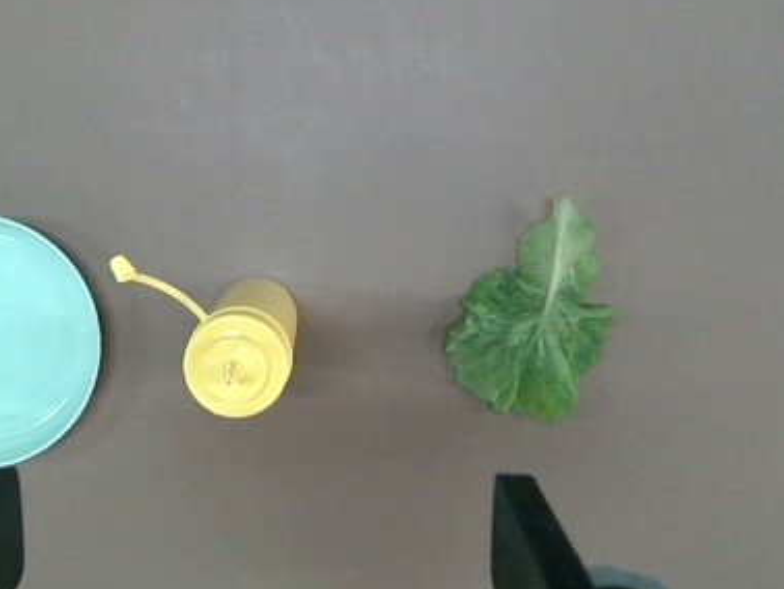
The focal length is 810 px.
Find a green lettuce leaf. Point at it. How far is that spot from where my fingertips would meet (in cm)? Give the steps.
Where the fingertips would meet: pixel (265, 494), depth: about 16.4 cm
Green lettuce leaf: pixel (527, 334), depth: about 60.7 cm
Forward = object depth - fingertip depth = 60.7 - 16.4 = 44.3 cm
Right of the fingertips: about 16.9 cm
Down from the fingertips: about 4.0 cm
Distance = sqrt(forward^2 + right^2 + down^2) = sqrt(44.3^2 + 16.9^2 + 4.0^2) = 47.6 cm
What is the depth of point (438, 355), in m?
0.631
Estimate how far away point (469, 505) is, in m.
0.635
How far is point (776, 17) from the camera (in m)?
0.611
